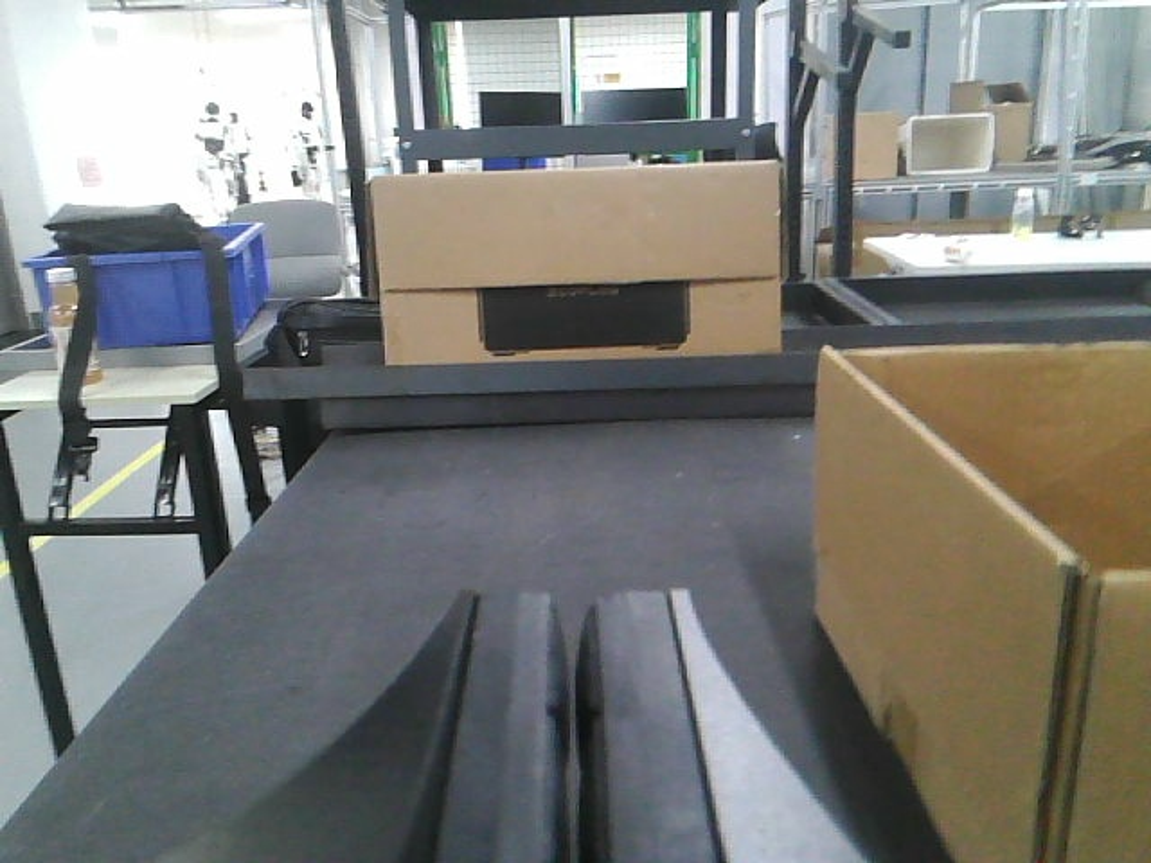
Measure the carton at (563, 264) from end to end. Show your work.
Physical size ≈ 44.7 cm
Endpoints: (379, 272), (776, 256)
Size in the image = √((776 − 379)² + (272 − 256)²) = 397 px
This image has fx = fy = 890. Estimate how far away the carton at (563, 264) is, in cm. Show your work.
Distance from the camera = focal length × physical size / size in the image = 890 × 44.7 / 397 = 100.2 cm
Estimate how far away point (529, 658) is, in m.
0.088
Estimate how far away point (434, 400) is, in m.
1.029
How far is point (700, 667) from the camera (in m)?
0.087
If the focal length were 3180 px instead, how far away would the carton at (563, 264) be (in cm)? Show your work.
Distance from the camera = focal length × physical size / size in the image = 3180 × 44.7 / 397 = 358.1 cm
